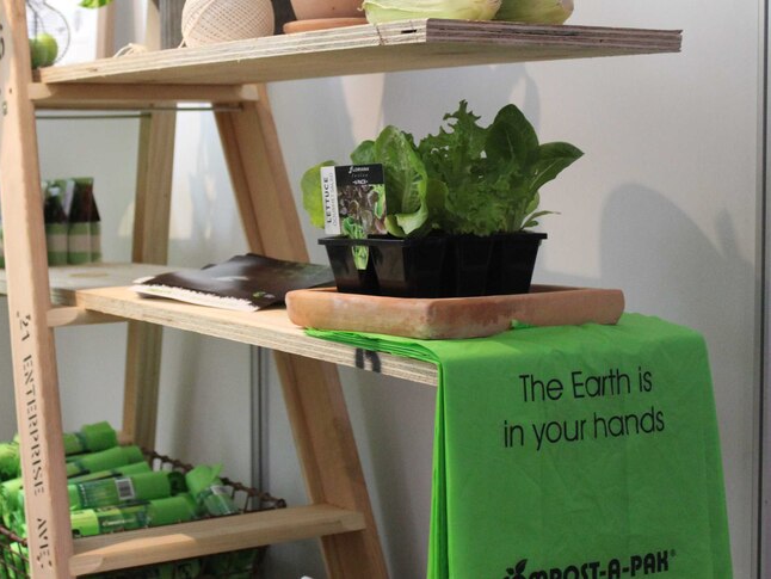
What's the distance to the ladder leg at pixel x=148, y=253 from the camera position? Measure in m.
3.55
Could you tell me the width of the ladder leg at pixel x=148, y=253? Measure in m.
0.06
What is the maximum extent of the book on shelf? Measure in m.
0.28
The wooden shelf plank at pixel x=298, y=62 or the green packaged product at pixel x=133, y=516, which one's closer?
wooden shelf plank
